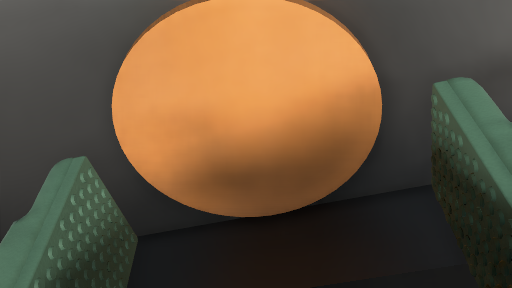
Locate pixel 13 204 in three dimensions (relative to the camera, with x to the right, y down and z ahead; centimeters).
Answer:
(-10.4, 2.6, 19.1)

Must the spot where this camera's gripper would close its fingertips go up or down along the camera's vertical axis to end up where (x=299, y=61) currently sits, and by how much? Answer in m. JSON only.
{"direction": "up", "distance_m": 0.034}

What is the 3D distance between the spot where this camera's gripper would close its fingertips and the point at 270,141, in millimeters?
35

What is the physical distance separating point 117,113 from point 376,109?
0.091 m

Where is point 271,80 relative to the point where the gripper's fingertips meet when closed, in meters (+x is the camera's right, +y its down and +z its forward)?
(0.002, -0.029, 0.018)

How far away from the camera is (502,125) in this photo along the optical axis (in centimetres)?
9.4

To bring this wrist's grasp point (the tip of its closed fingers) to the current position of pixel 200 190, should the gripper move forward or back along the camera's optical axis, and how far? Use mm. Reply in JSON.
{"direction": "forward", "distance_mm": 49}

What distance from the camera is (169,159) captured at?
0.169 meters

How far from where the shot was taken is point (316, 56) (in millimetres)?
144

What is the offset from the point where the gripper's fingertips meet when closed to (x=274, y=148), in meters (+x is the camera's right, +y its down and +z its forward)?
(0.004, -0.006, 0.036)

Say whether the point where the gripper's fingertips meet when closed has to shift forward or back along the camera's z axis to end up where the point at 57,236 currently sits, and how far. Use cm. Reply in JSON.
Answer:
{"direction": "back", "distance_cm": 2.6}

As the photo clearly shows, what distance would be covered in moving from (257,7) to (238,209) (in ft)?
0.287

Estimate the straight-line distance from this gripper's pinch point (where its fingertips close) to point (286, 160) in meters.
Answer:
0.041

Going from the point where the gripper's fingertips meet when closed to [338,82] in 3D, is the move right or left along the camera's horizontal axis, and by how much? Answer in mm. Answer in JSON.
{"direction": "right", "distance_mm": 25}

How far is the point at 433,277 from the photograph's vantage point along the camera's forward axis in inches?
6.39

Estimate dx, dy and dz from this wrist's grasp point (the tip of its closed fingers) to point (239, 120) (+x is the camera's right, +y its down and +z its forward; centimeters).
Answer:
(-0.9, -1.6, 2.8)

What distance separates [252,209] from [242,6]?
0.287 ft

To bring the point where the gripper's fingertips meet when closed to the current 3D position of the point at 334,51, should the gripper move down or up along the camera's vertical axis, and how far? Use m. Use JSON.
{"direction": "up", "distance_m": 0.037}

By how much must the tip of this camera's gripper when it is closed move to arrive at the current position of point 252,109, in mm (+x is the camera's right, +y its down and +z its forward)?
(-4, -20, 25)

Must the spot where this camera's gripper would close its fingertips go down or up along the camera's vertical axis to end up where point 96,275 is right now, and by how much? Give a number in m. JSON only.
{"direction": "down", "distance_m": 0.027}
